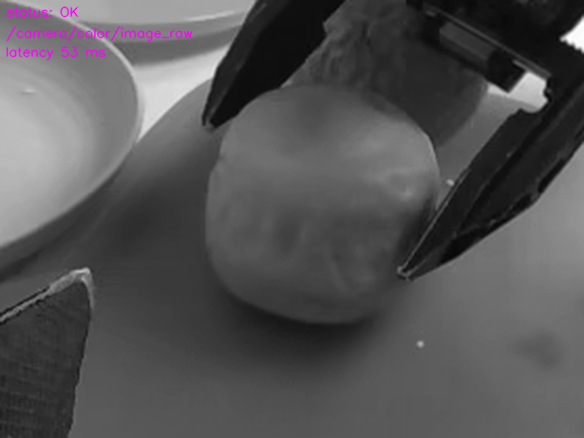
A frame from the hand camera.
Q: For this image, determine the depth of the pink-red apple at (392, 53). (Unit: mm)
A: The camera sees the pink-red apple at (392, 53) at a depth of 274 mm.
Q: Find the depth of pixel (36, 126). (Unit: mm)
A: From the lens, pixel (36, 126) is about 313 mm away.
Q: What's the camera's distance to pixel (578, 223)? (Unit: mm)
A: Along the camera's viewing axis, pixel (578, 223) is 299 mm out.
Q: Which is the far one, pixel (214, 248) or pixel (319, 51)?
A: Comparing pixel (214, 248) with pixel (319, 51), the object at greater depth is pixel (319, 51).
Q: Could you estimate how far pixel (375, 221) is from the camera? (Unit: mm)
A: Relative to the camera, pixel (375, 221) sits at a depth of 213 mm.
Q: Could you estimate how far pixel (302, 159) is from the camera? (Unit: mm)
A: Pixel (302, 159) is at a depth of 215 mm.
